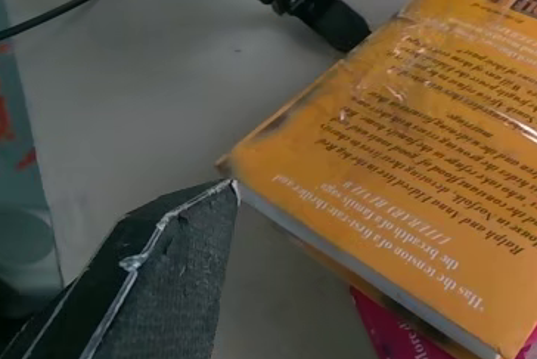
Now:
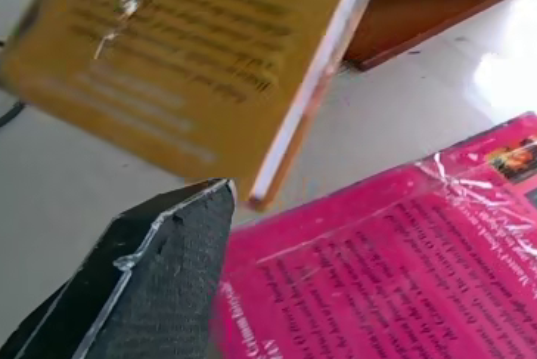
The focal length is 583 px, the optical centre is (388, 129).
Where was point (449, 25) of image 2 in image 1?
out of view
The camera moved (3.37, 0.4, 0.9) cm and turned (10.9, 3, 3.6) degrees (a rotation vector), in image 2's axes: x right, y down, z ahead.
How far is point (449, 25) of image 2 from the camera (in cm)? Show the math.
In image 1: out of view, so can't triangulate
Estimated depth ≈ 47.3 cm
